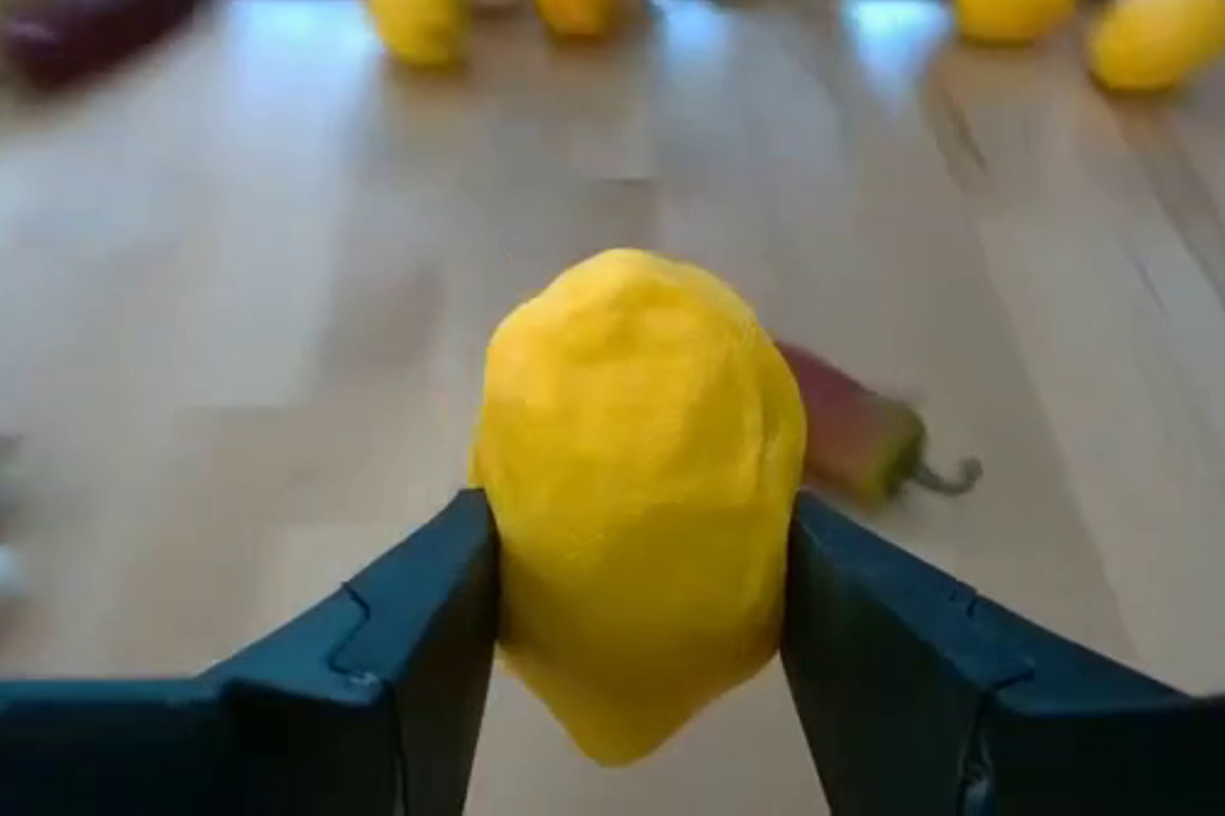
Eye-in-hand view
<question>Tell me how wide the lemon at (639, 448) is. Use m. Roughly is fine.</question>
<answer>~0.04 m</answer>
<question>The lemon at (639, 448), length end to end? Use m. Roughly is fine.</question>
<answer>~0.07 m</answer>
